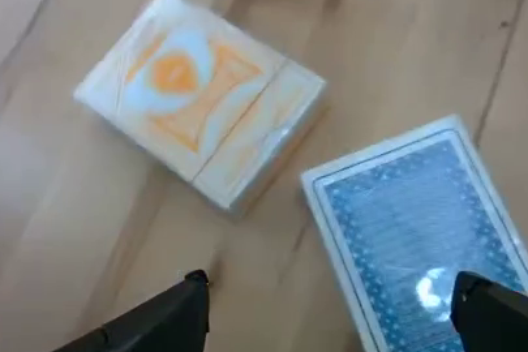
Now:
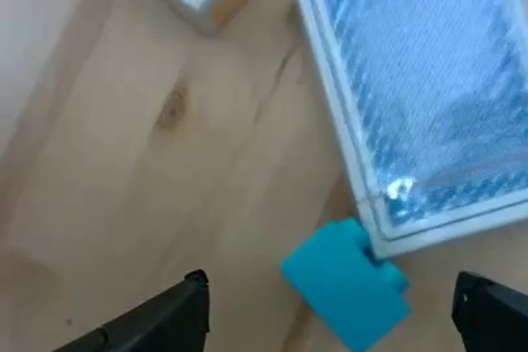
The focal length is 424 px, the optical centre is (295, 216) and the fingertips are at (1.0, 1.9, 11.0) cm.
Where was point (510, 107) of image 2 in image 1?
[491, 266]
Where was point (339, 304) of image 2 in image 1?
out of view
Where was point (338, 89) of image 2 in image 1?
[342, 259]
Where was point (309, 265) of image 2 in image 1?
out of view
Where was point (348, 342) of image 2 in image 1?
out of view
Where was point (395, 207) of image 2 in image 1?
out of view
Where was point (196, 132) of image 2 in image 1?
[231, 298]
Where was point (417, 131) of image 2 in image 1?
[414, 293]
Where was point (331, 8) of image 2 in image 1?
[332, 199]
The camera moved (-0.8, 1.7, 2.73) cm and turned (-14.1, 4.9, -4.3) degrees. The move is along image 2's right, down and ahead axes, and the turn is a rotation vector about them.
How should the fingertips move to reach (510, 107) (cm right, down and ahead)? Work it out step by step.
Match in image 1: (491, 266)
Lens distortion: small
Corrected for the turn = (491, 266) rotated by (14.1, -4.9, 4.3) degrees = (448, 174)
Shift in y = 174 - 107 = 67 px
Pixels from centre = 174 - 216 = -42 px
Depth = (focal length × move down - pixels from centre × move ahead) / shift = (424 × 1.7 - (-42) × 2.73) / 67 = (720.8 - (-114.66)) / 67 = 835.46 / 67 = 12.5 cm
Right of the camera = (x - centre x) × depth / focal length = (510 - 295) × 12.5 / 424 = 6.3 cm
Down from the camera = (y - centre y) × depth / focal length = (107 - 216) × 12.5 / 424 = -3.2 cm
From the fingertips = (right, down, depth) - fingertips = (6.3, -3.2, 12.5) - (1.0, 1.9, 11.0) = (5.3, -5.1, 1.5) cm
Between the fingers? no
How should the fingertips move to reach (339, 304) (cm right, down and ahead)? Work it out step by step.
Match in image 1: out of view, so can't triangulate
Depth ≈ 10.9 cm
Right of the camera = (x - centre x) × depth / focal length = (339 - 295) × 10.9 / 424 = 1.1 cm
Down from the camera = (y - centre y) × depth / focal length = (304 - 216) × 10.9 / 424 = 2.3 cm
From the fingertips = (right, down, depth) - fingertips = (1.1, 2.3, 10.9) - (1.0, 1.9, 11.0) = (0.1, 0.4, -0.1) cm
Between the fingers? yes
